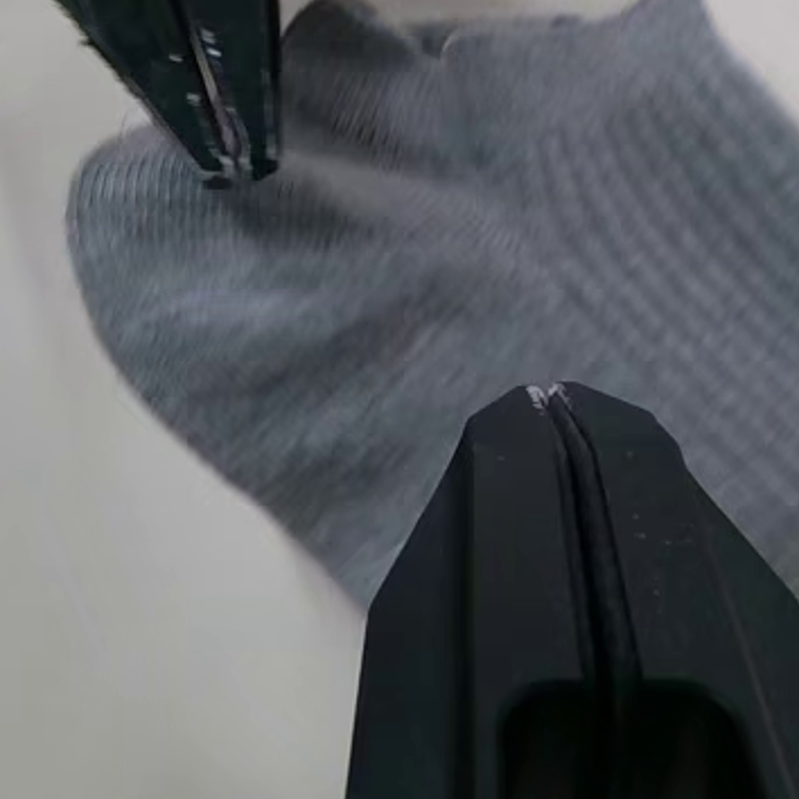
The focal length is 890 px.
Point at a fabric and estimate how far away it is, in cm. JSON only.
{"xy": [508, 202], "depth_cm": 13.3}
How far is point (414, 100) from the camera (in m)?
0.142
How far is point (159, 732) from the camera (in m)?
0.108
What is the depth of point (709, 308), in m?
0.122
